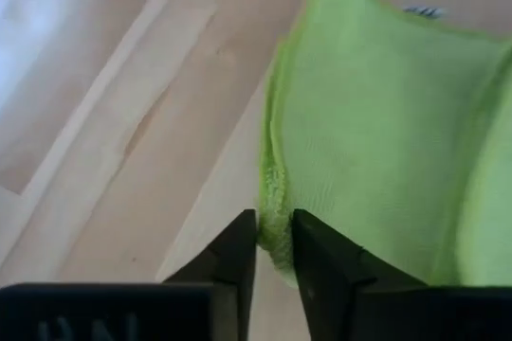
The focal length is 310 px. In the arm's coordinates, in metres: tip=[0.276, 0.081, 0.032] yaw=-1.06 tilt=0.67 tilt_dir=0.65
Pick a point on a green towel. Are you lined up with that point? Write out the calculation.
Green towel: pixel (388, 80)
Spot straight below the gripper: (277, 239)
Error right in the image: about 0.057 m
Error up in the image: about 0.073 m
Image right, in the arm's axes = (cos(yaw), sin(yaw)) = (cos(-1.06), sin(-1.06)) = (0.489, -0.872)
Image up, in the arm's axes = (-sin(yaw), cos(yaw)) = (0.872, 0.489)
Move = error right * image right + error up * image up = 0.057 * (0.489, -0.872) + 0.073 * (0.872, 0.489) = (0.092, -0.014) m
Target = tip + move = (0.276, 0.081) + (0.092, -0.014) = (0.368, 0.067) m
Distance to move = sqrt(0.092^2 + (-0.014)^2) = 0.093 m
Lined up (within 0.02 m)? 0.093 >= 0.02, so no
